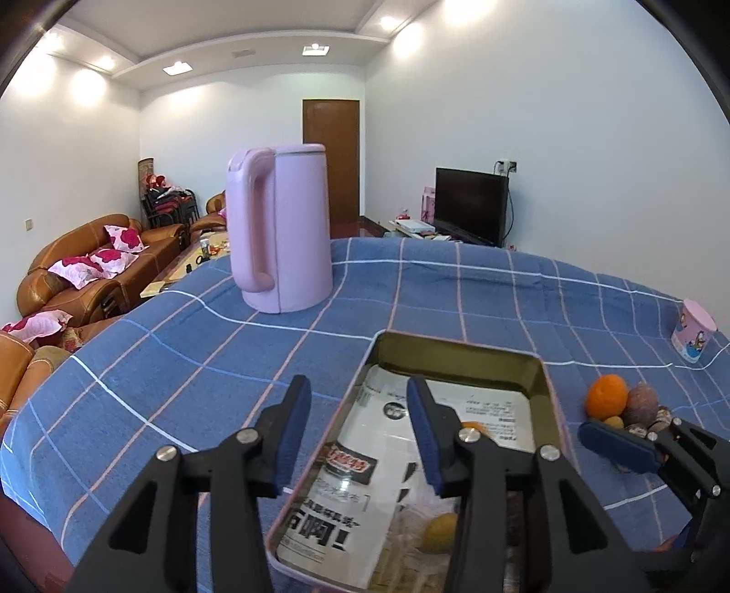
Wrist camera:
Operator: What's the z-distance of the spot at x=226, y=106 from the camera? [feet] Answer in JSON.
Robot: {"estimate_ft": 9.5}
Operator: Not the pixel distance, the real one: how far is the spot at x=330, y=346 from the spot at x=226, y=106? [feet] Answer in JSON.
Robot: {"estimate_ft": 14.4}
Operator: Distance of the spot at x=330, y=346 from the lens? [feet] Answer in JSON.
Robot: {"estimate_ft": 0.9}
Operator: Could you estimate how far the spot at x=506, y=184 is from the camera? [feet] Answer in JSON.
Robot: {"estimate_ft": 4.3}
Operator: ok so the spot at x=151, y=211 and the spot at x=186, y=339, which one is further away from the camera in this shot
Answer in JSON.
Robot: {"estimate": "spot at x=151, y=211"}
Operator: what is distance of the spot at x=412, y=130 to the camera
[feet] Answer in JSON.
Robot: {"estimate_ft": 7.8}
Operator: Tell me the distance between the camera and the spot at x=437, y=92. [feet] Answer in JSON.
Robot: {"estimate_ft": 6.0}
